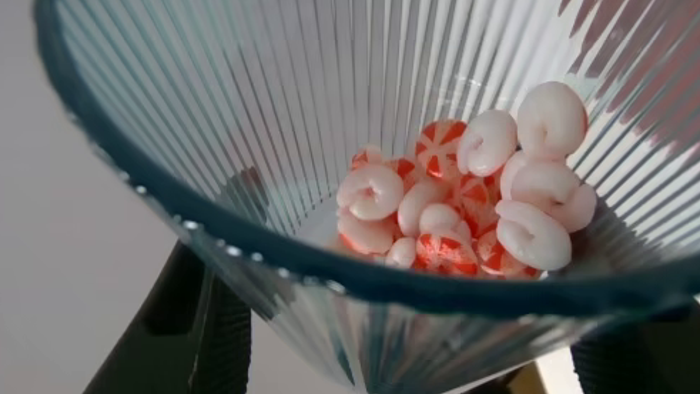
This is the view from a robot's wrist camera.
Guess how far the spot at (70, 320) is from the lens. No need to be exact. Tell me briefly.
34 centimeters.

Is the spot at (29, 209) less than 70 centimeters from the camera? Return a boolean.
True

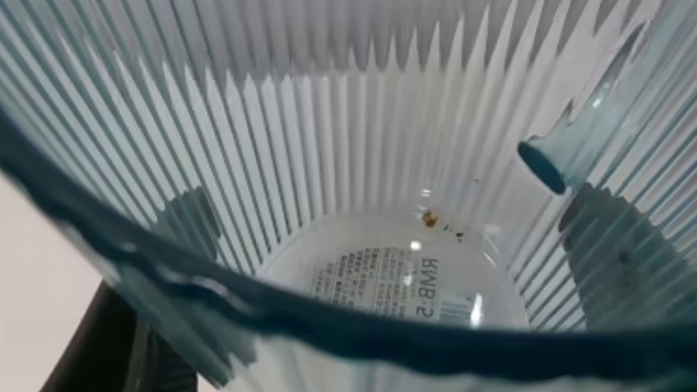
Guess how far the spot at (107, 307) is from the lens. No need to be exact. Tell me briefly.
9 centimeters.

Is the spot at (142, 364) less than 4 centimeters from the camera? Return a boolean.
False

